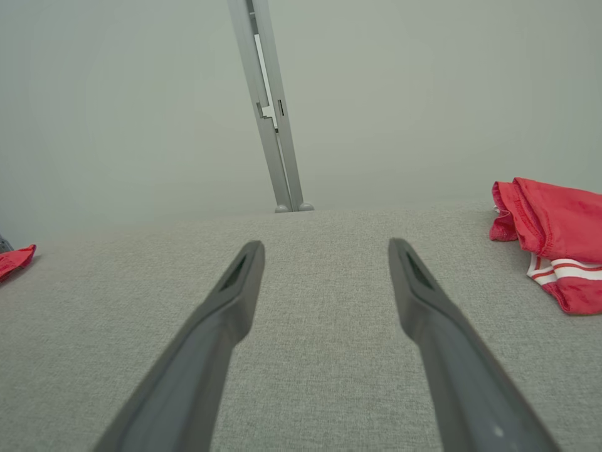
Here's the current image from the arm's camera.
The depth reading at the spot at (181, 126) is 779 mm.
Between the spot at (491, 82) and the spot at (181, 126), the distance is 710 mm.
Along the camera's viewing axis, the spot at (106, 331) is 307 mm out.
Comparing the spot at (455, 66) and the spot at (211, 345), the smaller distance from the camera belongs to the spot at (211, 345).
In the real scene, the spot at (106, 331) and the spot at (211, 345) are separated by 298 mm, point to point.
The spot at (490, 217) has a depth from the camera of 378 mm.
